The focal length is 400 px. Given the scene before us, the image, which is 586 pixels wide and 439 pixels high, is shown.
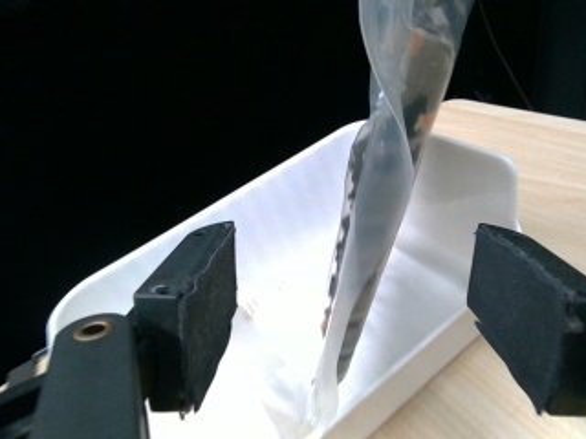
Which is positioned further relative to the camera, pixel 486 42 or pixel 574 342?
pixel 486 42

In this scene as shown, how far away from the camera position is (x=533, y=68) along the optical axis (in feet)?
3.677

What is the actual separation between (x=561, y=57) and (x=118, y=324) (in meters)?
1.334

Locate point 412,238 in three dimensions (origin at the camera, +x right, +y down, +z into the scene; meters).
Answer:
(0.089, 0.014, 0.291)

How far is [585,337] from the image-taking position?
65 mm

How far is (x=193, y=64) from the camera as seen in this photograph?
829 mm

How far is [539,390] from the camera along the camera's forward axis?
0.072 metres

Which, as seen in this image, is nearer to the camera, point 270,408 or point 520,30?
point 270,408

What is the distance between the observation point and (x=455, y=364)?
21.8 cm

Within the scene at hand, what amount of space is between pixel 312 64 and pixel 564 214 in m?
0.799

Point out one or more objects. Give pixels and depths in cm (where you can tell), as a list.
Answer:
- white plastic tub (477, 172): 22.3 cm
- clear plastic bag (385, 183)

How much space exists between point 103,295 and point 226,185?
2.423ft

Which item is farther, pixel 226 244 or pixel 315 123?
pixel 315 123

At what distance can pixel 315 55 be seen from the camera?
0.960 m

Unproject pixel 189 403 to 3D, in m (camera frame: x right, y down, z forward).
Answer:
(-0.019, 0.034, 0.073)

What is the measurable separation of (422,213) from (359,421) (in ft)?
0.493

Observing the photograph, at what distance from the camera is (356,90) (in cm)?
105.4

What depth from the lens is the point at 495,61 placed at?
1.168 m
